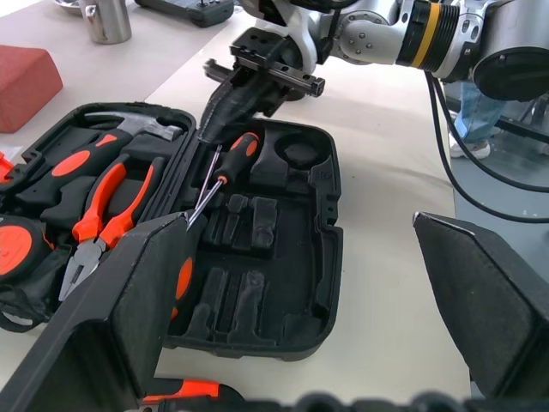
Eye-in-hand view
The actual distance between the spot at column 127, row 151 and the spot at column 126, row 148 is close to 0.4 centimeters.
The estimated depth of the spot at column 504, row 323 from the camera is 6.4 centimeters.
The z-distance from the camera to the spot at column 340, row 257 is 25.2 centimeters.
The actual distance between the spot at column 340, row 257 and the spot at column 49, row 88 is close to 42.6 centimeters.
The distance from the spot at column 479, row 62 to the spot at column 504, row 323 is 29.3 centimeters.
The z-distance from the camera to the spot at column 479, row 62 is 28.3 centimeters.
